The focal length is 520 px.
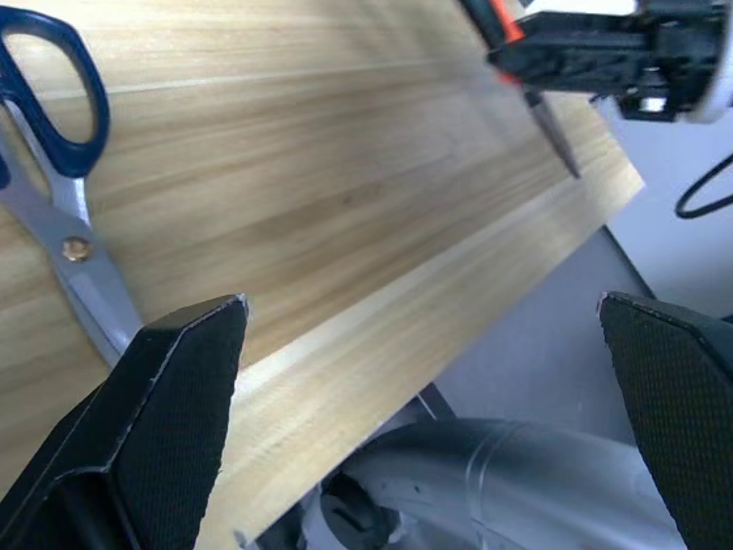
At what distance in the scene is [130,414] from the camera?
0.064m

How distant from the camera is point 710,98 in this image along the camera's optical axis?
0.817 feet

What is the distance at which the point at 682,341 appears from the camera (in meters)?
0.076

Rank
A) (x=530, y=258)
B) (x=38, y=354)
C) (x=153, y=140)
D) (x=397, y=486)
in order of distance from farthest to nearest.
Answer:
1. (x=397, y=486)
2. (x=530, y=258)
3. (x=153, y=140)
4. (x=38, y=354)

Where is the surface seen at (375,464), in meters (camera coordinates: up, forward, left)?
(-0.172, 0.470, -0.008)

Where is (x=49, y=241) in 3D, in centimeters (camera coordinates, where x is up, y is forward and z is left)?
(1.2, 18.4, 11.3)

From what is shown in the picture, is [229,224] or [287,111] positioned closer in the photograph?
[229,224]

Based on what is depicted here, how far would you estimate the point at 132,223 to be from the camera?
0.217 metres

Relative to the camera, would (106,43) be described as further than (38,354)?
Yes

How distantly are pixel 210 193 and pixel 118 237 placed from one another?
4.9cm

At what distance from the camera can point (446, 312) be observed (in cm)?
30.1

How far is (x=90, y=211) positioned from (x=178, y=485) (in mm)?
171

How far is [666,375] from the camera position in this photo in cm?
8.0

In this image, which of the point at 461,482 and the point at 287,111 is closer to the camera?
the point at 287,111

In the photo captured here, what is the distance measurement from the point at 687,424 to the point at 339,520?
49.1cm

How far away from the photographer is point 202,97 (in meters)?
0.264

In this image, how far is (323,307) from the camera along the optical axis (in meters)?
0.255

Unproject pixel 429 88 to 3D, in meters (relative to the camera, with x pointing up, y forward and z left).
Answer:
(0.145, 0.396, -0.049)

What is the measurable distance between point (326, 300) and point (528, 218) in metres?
0.213

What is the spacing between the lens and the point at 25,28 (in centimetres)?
21.3

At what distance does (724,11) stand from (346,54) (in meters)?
0.220

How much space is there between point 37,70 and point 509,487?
1.174 feet

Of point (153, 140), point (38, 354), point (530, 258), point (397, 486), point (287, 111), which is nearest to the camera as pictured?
point (38, 354)
